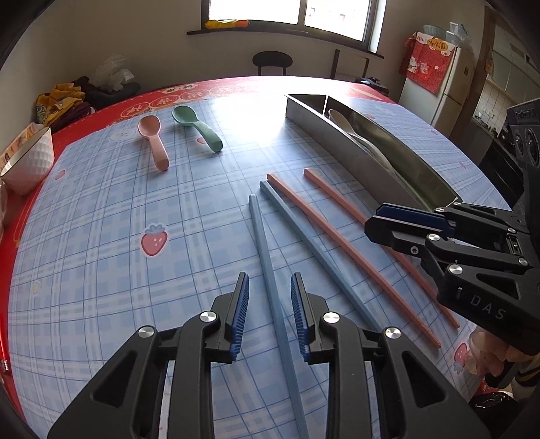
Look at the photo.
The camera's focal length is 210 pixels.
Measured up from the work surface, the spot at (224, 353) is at 5.3 cm.
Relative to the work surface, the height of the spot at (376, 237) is 3.7 cm.
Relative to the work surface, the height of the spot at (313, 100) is 2.9 cm.
